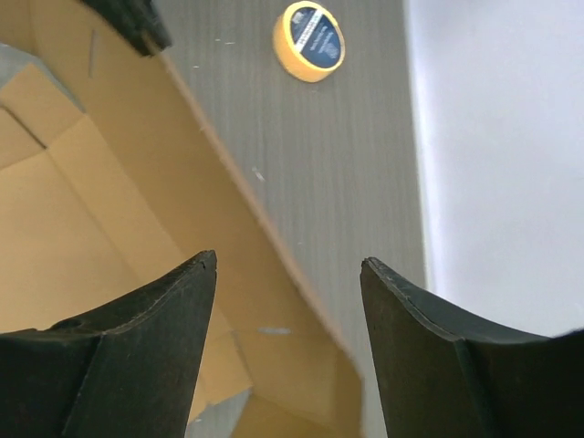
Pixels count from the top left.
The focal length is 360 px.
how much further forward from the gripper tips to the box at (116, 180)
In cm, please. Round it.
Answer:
19 centimetres
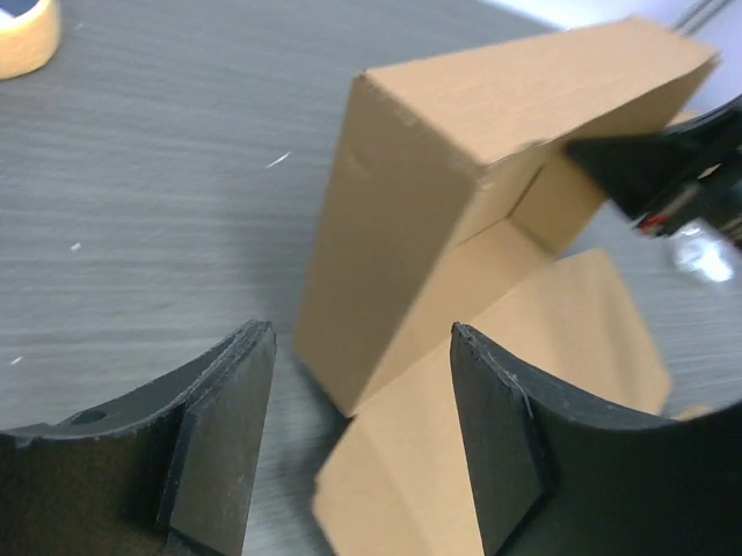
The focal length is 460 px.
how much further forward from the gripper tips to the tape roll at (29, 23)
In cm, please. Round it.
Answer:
22 centimetres
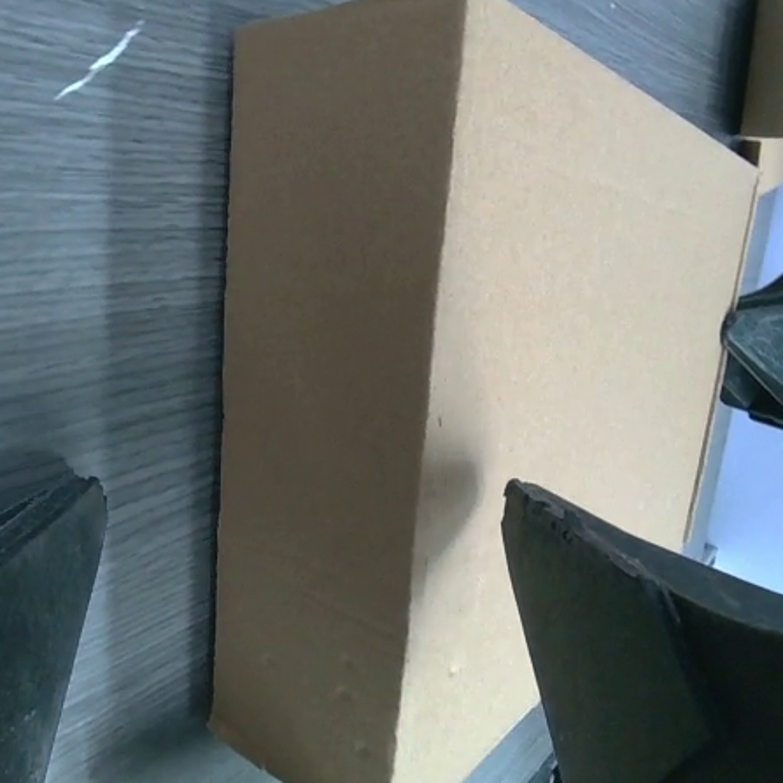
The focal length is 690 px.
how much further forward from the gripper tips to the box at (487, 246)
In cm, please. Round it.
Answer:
3 centimetres
